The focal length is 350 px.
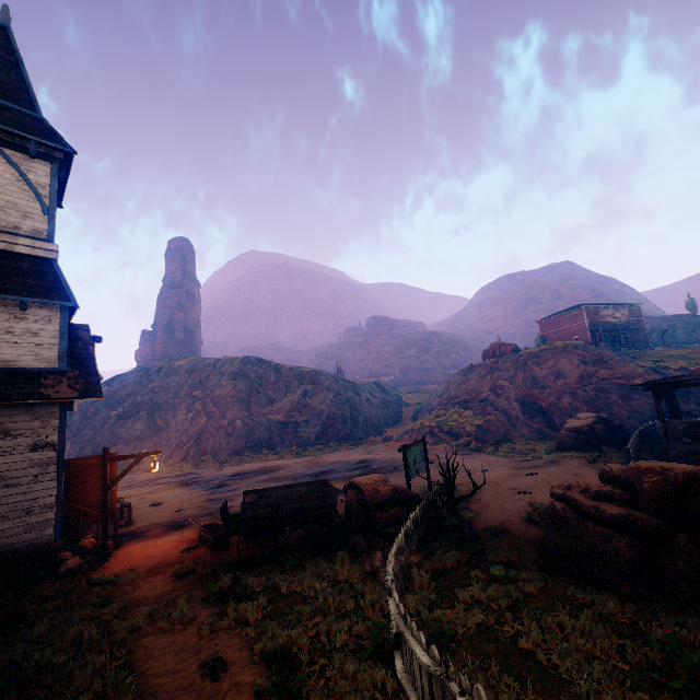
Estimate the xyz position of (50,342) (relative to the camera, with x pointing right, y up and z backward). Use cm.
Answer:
(-917, 22, -1073)

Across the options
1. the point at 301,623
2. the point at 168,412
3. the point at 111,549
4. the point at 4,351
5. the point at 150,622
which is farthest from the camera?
the point at 168,412

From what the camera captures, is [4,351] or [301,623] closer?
[301,623]

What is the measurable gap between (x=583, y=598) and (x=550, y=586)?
611 mm

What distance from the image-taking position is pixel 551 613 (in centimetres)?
602

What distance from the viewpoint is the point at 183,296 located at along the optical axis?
70.8 meters

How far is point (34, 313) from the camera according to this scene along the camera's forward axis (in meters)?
10.6

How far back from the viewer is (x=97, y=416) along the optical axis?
46.3 m

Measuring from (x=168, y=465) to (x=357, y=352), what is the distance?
4880 centimetres

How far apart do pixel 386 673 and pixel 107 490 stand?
9.91 meters

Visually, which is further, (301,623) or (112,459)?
(112,459)

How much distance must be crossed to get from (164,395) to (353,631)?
4989cm

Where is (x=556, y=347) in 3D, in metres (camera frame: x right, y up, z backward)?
(20.43, 0.27, -34.69)

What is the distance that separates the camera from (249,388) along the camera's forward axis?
44.3 m

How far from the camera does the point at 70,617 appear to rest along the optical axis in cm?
741

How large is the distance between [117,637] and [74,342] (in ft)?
30.6

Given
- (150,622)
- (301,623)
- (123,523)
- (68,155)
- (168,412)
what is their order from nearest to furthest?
1. (301,623)
2. (150,622)
3. (68,155)
4. (123,523)
5. (168,412)

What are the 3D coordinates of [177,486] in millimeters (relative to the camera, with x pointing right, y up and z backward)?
(-11336, -8961, -23031)

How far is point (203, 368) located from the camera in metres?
52.6

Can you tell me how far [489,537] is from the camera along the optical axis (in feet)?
31.7

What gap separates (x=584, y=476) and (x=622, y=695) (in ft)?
42.3

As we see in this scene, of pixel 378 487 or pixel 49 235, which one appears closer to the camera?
pixel 378 487

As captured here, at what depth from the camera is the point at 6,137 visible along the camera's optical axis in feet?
36.5
